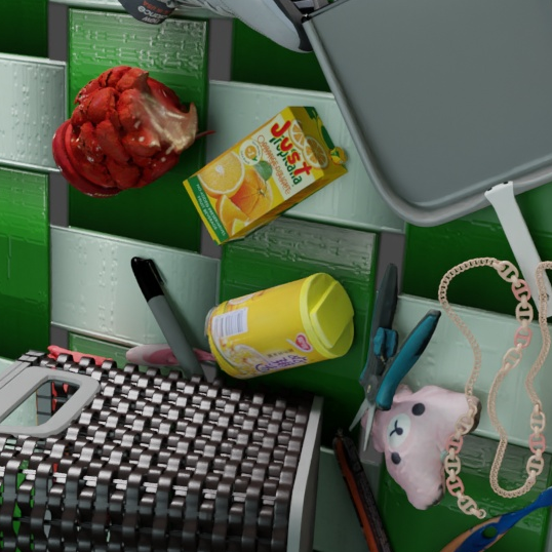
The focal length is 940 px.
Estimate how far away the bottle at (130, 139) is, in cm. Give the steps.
Endpoints: (71, 186), (172, 89)
Real span ≈ 11.2 cm
Span in pixels = √((172 - 71)² + (186 - 89)²) = 140 px
Depth = focal length · real span / span in pixels = 940 · 11.2 / 140 = 75.2 cm
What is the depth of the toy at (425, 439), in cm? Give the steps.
Endpoints: (446, 388), (413, 507)
Real span ≈ 9.6 cm
Span in pixels = √((446 - 413)² + (507 - 388)²) = 123 px
Depth = focal length · real span / span in pixels = 940 · 9.6 / 123 = 73.4 cm
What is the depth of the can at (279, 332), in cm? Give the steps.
Endpoints: (211, 351), (353, 308)
Real span ≈ 11.9 cm
Span in pixels = √((353 - 211)² + (351 - 308)²) = 148 px
Depth = focal length · real span / span in pixels = 940 · 11.9 / 148 = 75.6 cm
